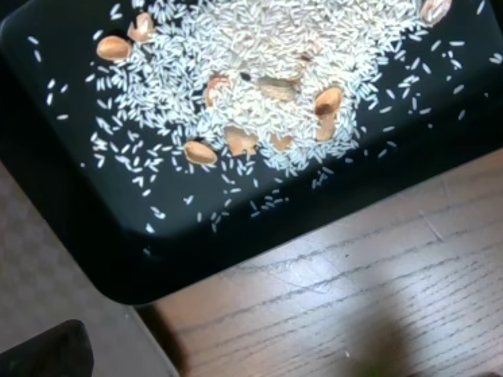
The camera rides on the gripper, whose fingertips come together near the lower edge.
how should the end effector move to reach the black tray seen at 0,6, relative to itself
left: 16.1 cm, up: 7.0 cm, forward: 18.0 cm
